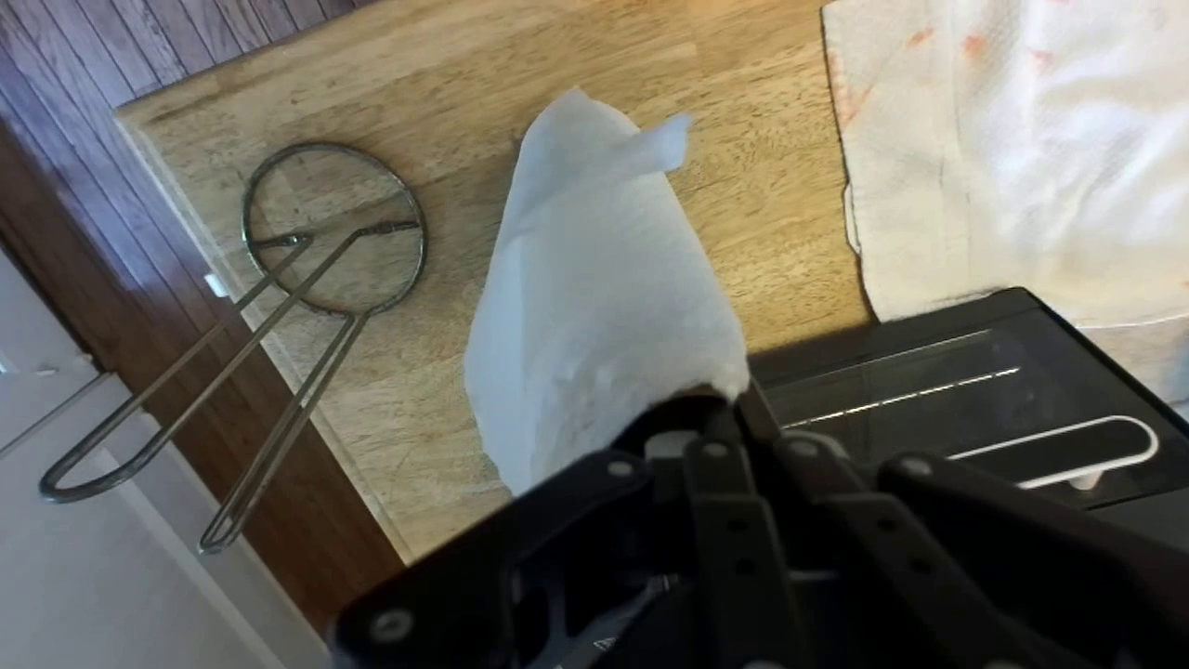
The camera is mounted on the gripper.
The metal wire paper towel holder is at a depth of 48.4 cm.
